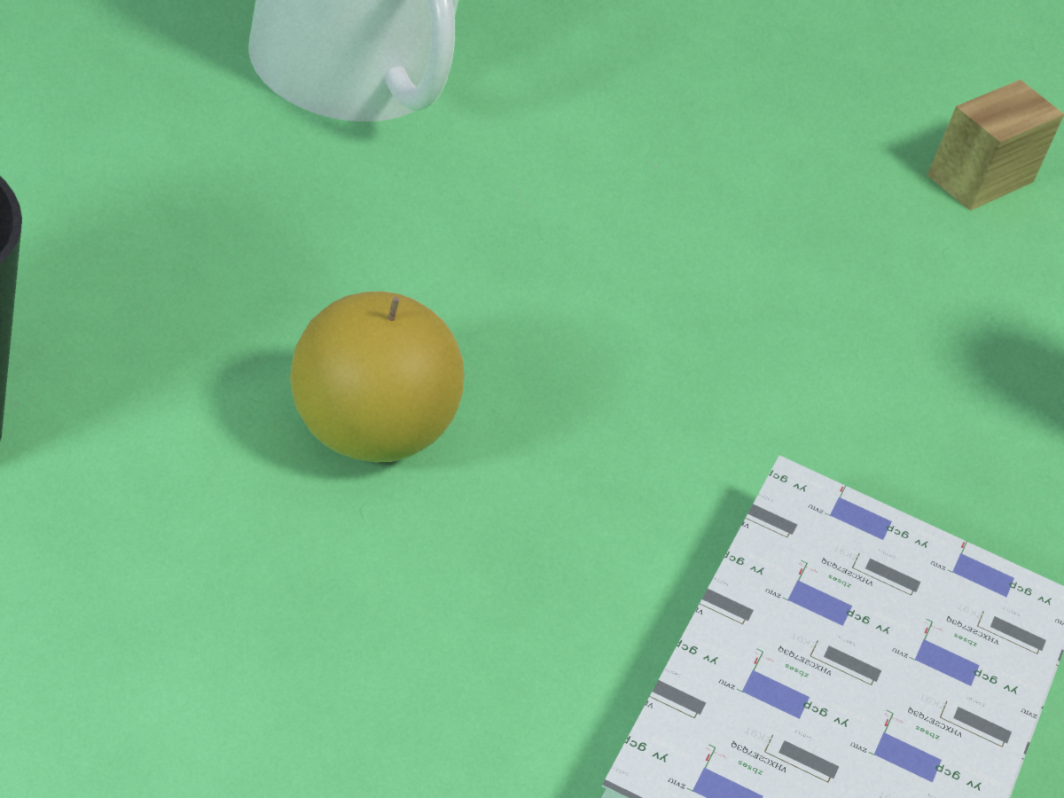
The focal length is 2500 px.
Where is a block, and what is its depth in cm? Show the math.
Position in the image: (995, 144)
Edges: (966, 206), (1023, 81)
Size in the image = √((1023 − 966)² + (206 − 81)²) = 137 px
Real size ≈ 6.6 cm
Depth = focal length × real size ÷ size in the image = 2500 × 6.6 ÷ 137 = 120.4 cm
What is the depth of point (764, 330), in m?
1.07
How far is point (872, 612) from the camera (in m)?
0.93
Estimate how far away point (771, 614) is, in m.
0.92
